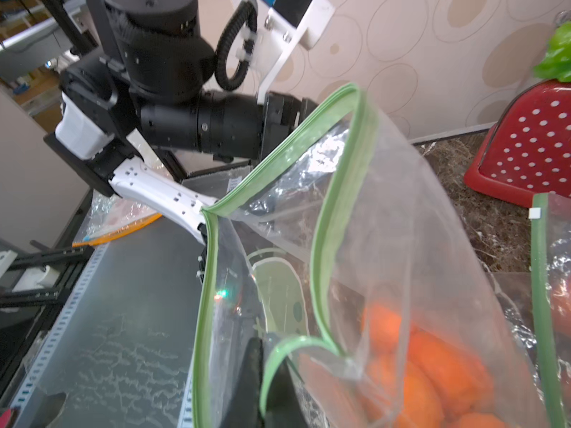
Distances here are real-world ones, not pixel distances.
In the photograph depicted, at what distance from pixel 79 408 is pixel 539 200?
2.447ft

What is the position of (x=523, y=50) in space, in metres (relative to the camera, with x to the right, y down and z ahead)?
(0.451, -0.292, 0.502)

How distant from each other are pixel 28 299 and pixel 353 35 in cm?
91.6

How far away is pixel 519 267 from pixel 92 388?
712mm

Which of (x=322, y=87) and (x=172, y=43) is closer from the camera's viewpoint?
(x=172, y=43)

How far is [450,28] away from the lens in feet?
1.538

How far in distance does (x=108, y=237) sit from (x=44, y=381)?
1.007ft

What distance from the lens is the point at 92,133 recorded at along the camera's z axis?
0.715 ft

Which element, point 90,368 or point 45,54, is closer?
point 90,368

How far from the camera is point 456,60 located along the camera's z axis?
1.670 ft

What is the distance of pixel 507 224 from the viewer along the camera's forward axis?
0.421 metres

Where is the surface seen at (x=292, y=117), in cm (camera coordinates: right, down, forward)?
(0.5, -7.6, 20.1)

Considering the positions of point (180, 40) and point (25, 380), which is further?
point (25, 380)

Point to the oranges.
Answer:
(429, 370)

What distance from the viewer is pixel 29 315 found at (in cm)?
53.6

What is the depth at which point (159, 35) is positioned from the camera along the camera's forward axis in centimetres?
13.9

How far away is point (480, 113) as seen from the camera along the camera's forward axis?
59.4 centimetres

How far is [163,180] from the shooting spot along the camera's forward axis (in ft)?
1.236
